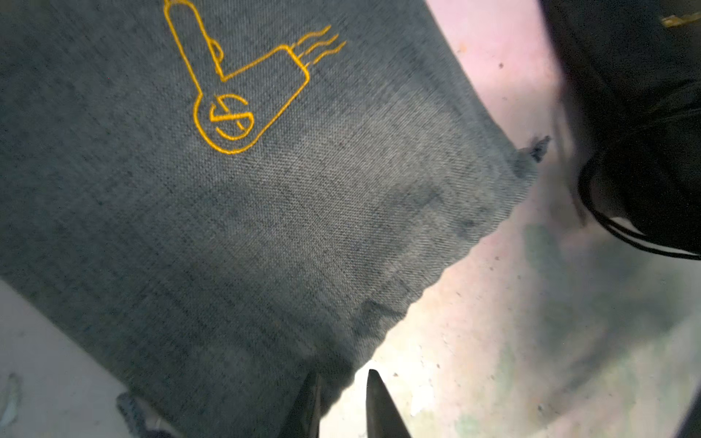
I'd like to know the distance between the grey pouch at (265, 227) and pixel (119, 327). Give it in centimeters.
My estimate is 6 centimeters.

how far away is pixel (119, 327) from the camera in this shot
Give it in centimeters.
Looks like 9 centimeters.

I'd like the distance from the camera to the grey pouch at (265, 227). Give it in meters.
0.10 meters from the camera.

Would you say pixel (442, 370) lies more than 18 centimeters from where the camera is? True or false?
False

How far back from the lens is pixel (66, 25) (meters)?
It's roughly 0.08 meters from the lens.

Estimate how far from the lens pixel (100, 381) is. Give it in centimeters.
Around 9 centimeters.

